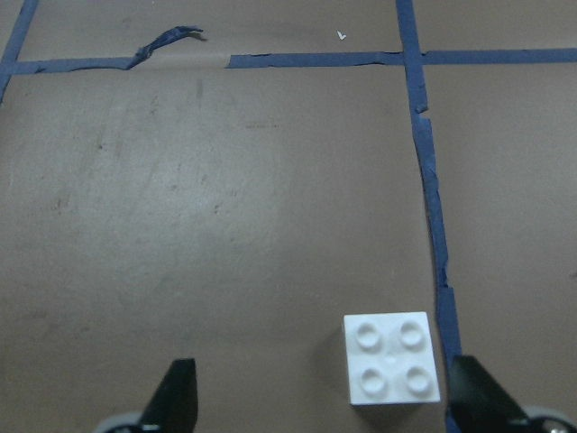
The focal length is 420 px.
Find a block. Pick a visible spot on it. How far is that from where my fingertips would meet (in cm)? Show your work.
Where the fingertips would meet: pixel (321, 367), depth ≈ 16.0 cm
Block: pixel (389, 346), depth ≈ 15.6 cm
Forward = object depth - fingertip depth = 15.6 - 16.0 = -0.4 cm
Right of the fingertips ≈ 2.5 cm
Down from the fingertips ≈ -0.9 cm
Total distance = √(forward² + right² + down²) = √((-0.4)² + 2.5² + (-0.9)²) = 2.7 cm
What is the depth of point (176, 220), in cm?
20.6
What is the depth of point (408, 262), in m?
0.192
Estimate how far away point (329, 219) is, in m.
0.203
